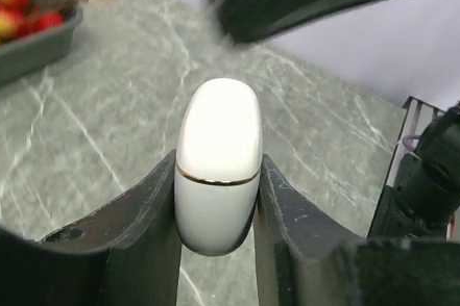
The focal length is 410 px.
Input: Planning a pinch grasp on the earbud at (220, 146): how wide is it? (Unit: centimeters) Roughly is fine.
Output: Looks like 2cm.
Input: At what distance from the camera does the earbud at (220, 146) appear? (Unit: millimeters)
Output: Roughly 106mm from the viewpoint.
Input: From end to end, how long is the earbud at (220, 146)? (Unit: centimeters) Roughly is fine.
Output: Probably 5cm.
